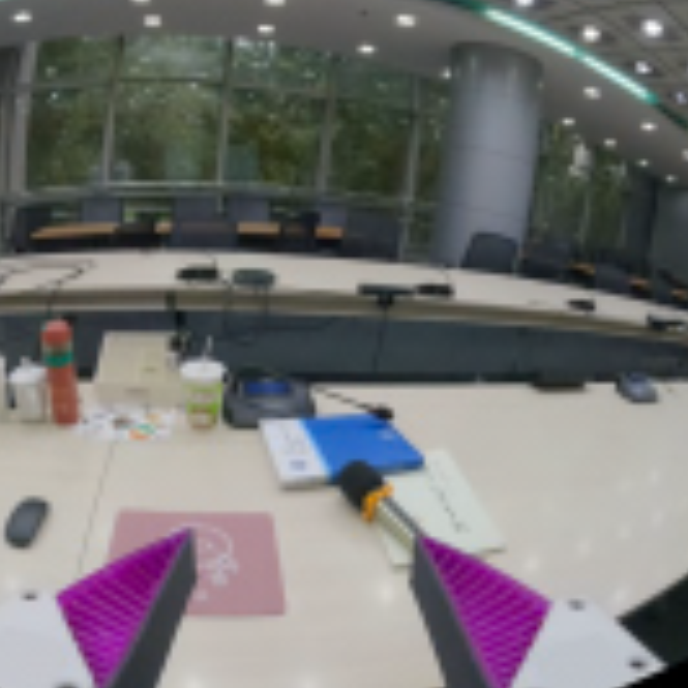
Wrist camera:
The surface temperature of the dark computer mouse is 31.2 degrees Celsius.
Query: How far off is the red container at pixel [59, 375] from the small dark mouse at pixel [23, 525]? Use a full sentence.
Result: Taking depth into account, the small dark mouse at pixel [23, 525] and the red container at pixel [59, 375] are 0.36 m apart.
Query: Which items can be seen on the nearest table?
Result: A computer mouse, a pink mat, a red bottle, a patterned cup, a microphone, a blue and white book or folder, and some paper are visible.
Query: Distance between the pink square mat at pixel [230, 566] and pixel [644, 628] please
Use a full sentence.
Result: Between the pink square mat at pixel [230, 566] and pixel [644, 628], the distance is 1.92 m.
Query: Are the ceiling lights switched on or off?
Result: Switched on.
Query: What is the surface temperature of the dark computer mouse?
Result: The surface temperature of the dark computer mouse is 31.2 degrees Celsius.
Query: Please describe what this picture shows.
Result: The picture shows a conference room with long pale tables bearing various items, viewed from behind a gripper with two purple-faced fingers, with large windows and a round column in the background.
